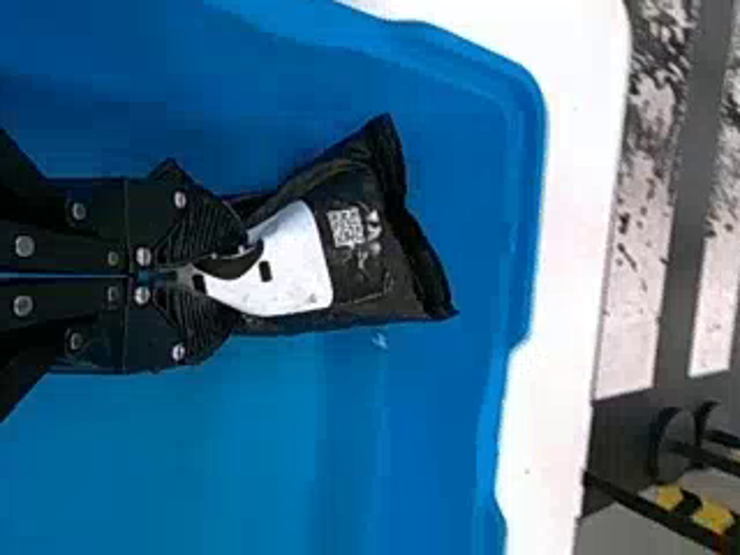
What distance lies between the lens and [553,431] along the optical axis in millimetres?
365

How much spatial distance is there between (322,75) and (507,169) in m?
0.09

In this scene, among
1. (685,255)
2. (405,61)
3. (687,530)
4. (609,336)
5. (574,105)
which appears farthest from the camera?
(685,255)

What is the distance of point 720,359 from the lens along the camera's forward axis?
228.3cm

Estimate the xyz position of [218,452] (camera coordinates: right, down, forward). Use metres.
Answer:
(-0.068, 0.079, 0.231)

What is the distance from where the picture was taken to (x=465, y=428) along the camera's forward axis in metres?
0.23

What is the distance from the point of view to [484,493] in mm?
230

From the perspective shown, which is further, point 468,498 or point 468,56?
point 468,498

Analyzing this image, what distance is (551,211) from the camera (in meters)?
0.34

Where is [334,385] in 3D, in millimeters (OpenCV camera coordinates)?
(-18, 55, 259)

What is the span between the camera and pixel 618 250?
170.6 cm

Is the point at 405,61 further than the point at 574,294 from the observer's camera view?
No

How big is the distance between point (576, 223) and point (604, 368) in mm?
1596

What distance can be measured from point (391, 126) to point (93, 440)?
0.18m

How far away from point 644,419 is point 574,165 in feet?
6.50

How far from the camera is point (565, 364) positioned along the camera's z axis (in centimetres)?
36.4

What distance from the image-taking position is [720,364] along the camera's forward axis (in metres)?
2.29

